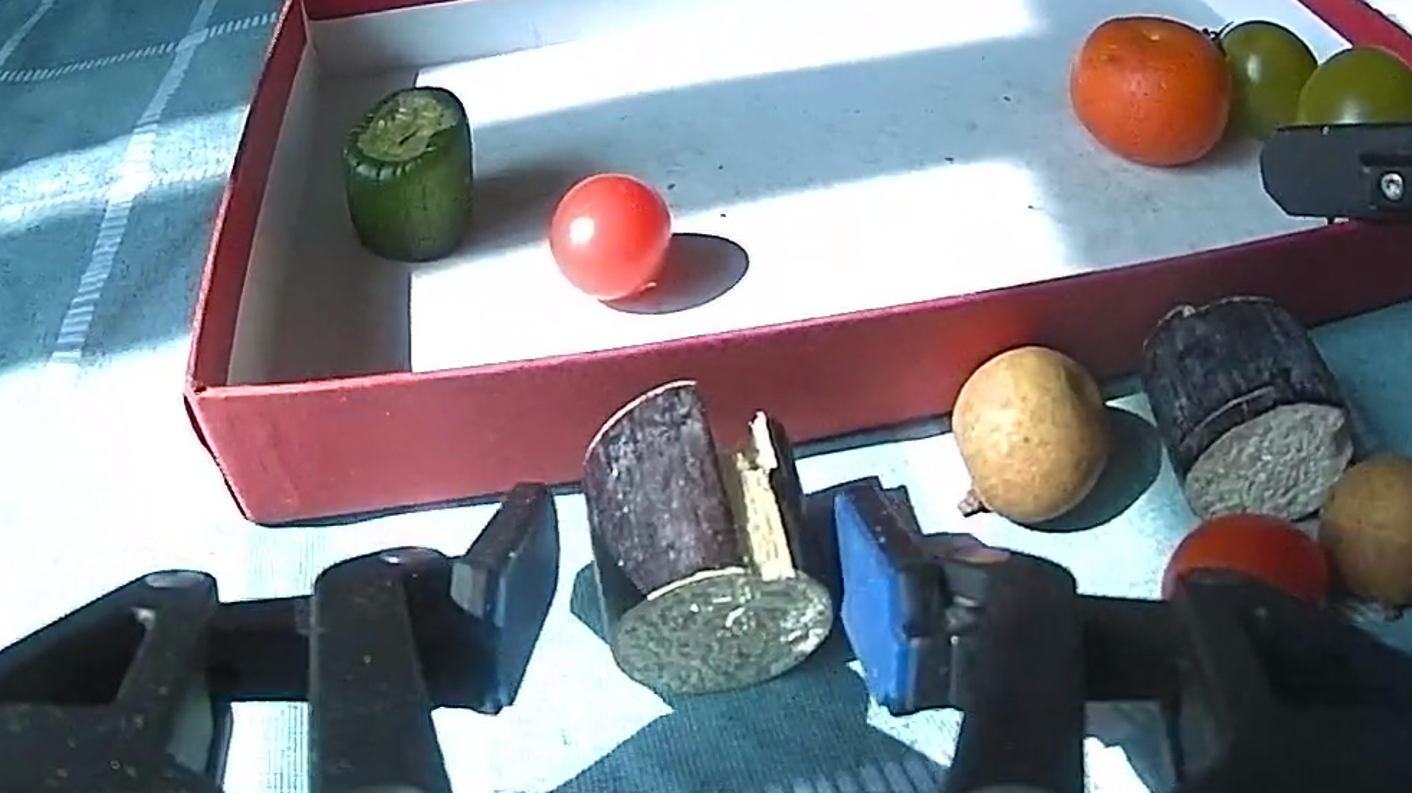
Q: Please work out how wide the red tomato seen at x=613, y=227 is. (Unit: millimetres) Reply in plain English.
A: The estimated width of the red tomato seen at x=613, y=227 is 25 millimeters.
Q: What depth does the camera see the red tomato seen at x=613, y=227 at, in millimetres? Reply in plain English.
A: The distance between the lens and the red tomato seen at x=613, y=227 is 221 millimeters.
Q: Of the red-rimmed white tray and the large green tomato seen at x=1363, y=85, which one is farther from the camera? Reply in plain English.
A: Of the large green tomato seen at x=1363, y=85 and the red-rimmed white tray, the one sitting further away is the red-rimmed white tray.
